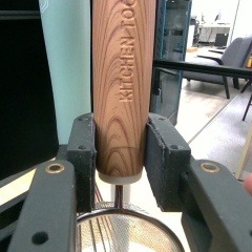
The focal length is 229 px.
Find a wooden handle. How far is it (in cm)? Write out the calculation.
Location: (123, 79)
Edges: (92, 90), (150, 90)
Size in pixels = 150 - 92 = 58 px
Actual size: about 2.4 cm
Distance from the camera = focal length * actual size / size in pixels = 229 * 2.4 / 58 = 9.5 cm
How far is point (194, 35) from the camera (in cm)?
417.1
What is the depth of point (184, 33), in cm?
179.3
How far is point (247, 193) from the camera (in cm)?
6.1
